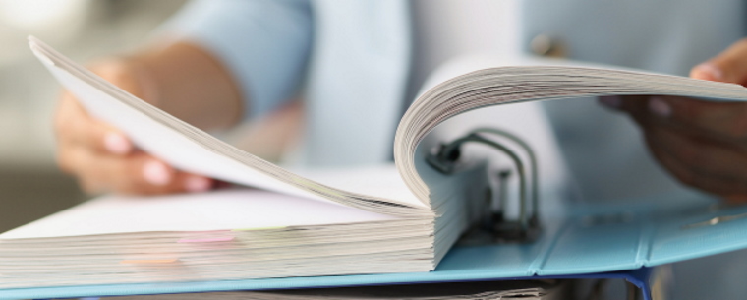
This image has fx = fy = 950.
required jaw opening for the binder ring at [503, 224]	4.5 cm
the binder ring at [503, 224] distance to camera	49.0 cm
